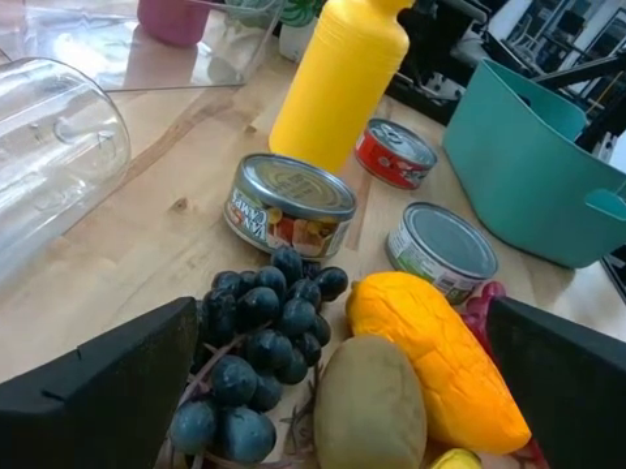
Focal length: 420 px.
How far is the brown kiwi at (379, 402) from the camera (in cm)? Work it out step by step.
Physical size ≈ 4.7 cm
Endpoints: (316, 402), (423, 402)
Apparent size = 423 - 316 = 107 px
Depth = focal length * physical size / apparent size = 420 * 4.7 / 107 = 18.4 cm
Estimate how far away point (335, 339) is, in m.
0.25
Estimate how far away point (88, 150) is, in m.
0.21
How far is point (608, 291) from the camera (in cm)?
47.5
